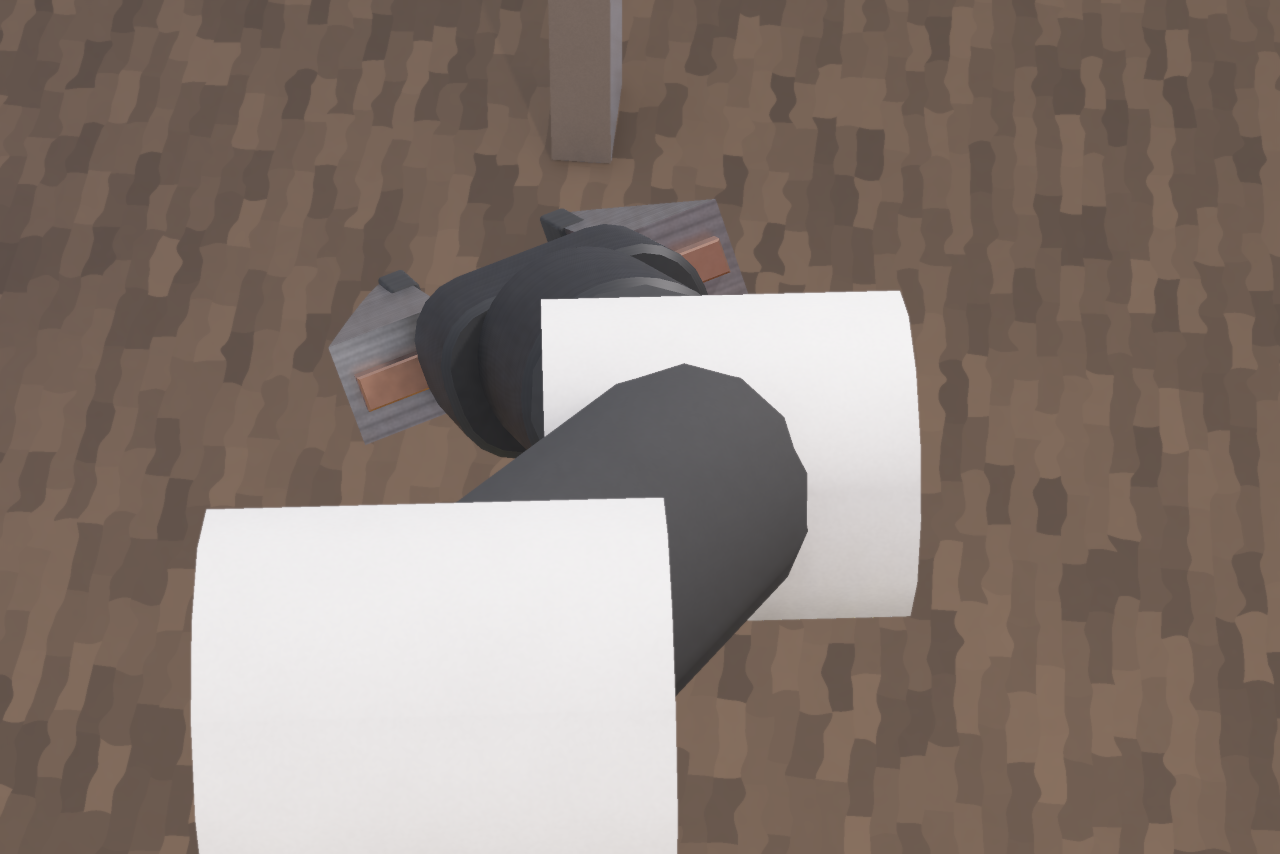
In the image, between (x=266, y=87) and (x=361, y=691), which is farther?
(x=266, y=87)

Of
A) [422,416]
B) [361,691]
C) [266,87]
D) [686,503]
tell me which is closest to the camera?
[361,691]

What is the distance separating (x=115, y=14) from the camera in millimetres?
2633

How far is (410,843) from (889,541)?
0.140 metres

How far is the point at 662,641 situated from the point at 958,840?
5.525ft

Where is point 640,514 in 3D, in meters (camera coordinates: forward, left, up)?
(0.422, 0.000, -0.012)

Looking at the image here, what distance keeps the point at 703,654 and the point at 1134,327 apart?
1.945m

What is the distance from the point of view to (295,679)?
0.403 meters

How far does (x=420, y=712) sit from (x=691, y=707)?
1.739 m

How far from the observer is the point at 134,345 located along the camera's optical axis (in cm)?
236.7

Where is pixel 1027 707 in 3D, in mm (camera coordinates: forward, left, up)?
(2134, -265, -192)

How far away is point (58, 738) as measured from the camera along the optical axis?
2.113 m

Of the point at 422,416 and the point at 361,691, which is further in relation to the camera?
the point at 422,416

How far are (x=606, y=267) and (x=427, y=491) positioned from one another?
164.6 centimetres

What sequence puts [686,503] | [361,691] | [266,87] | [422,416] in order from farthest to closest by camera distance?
[266,87] > [422,416] > [686,503] > [361,691]

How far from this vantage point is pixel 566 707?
40.3 centimetres

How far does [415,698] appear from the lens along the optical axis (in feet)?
1.321

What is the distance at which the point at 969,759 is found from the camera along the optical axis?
2.104 metres

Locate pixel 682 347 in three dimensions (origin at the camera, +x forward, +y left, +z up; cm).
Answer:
(52.5, -0.7, 1.3)

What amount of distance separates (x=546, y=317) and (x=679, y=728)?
1.605 metres

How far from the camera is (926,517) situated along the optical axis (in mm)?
2252

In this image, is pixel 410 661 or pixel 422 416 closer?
pixel 410 661

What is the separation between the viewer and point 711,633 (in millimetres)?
474
